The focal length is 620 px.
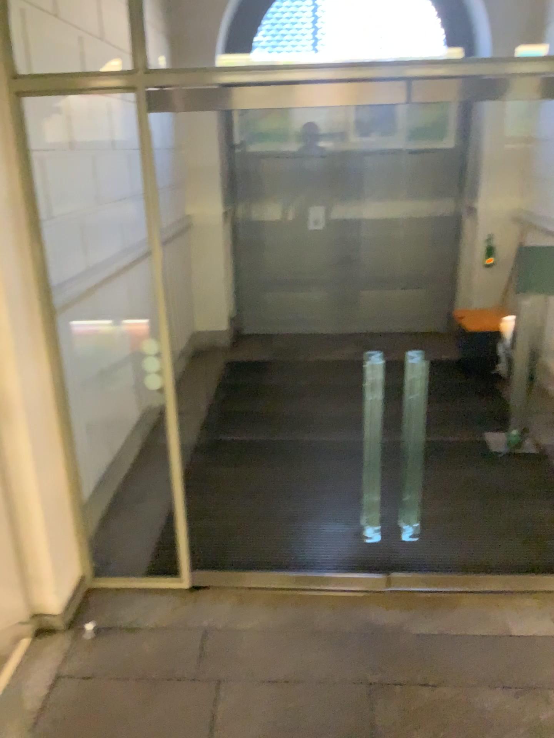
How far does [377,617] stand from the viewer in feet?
11.9

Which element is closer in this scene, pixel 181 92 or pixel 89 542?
pixel 181 92

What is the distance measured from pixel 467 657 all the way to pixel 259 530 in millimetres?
1657

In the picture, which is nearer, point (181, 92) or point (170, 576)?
point (181, 92)

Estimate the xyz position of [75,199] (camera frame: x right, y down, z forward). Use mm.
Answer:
(-1313, -1061, 4051)

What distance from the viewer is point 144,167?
3.15 metres

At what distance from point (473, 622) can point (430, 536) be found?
0.86 m

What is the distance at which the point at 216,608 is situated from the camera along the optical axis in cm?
372

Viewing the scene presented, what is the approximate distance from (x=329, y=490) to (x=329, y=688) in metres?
1.93

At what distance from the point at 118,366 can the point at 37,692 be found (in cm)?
319

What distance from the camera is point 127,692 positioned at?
3.16 metres

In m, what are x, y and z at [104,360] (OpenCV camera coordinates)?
(-1.30, 0.00, 4.68)

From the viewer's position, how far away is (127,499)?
4.89 m

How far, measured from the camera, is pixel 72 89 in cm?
299

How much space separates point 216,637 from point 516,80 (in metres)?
3.28

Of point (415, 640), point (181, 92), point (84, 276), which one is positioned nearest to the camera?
point (181, 92)

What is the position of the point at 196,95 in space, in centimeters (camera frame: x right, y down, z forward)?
(-38, -128, 298)

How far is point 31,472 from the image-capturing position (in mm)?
3348

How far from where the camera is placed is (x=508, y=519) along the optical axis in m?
4.50

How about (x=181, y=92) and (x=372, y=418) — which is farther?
(x=372, y=418)

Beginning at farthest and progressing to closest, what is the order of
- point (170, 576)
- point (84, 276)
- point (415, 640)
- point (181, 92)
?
point (84, 276)
point (170, 576)
point (415, 640)
point (181, 92)

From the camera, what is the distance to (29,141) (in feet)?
11.3

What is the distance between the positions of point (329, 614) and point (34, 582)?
171 centimetres
